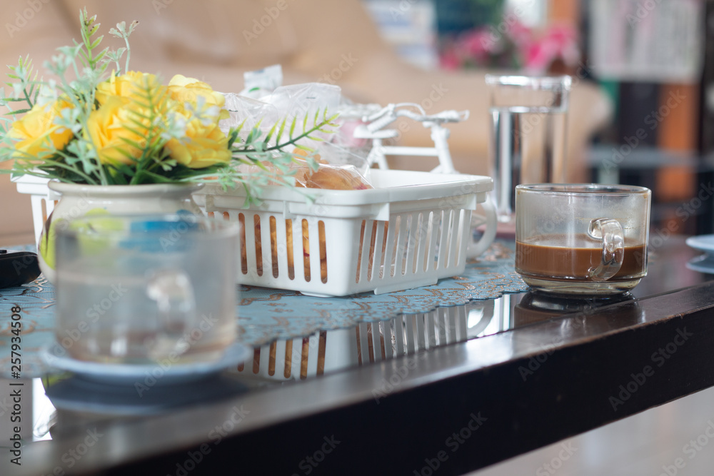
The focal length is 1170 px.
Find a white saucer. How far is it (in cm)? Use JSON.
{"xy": [143, 371], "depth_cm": 57.2}
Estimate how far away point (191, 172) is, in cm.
70.5
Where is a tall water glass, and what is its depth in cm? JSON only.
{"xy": [525, 134], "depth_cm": 106.7}
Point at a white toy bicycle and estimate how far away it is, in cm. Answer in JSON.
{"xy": [436, 151], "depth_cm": 96.4}
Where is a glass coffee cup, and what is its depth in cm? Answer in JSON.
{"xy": [581, 238], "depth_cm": 75.9}
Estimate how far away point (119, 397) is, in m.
0.572
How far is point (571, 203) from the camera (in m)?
0.760
